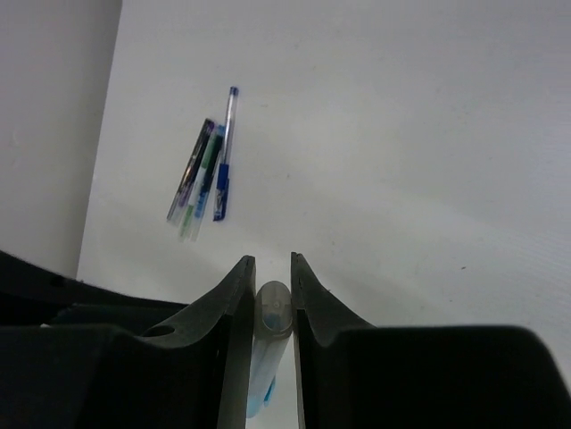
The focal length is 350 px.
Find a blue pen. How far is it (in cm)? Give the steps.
Location: (223, 183)
Opposite edges: (219, 220), (233, 87)
Span in the image = sqrt((233 - 219)**2 + (220 - 87)**2) = 134 px
Actual span ~ 14.7 cm
Distance = focal length * actual span / span in the image = 350 * 14.7 / 134 = 38.4 cm
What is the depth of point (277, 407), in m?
0.34
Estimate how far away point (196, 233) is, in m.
0.43
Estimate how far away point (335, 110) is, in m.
0.30
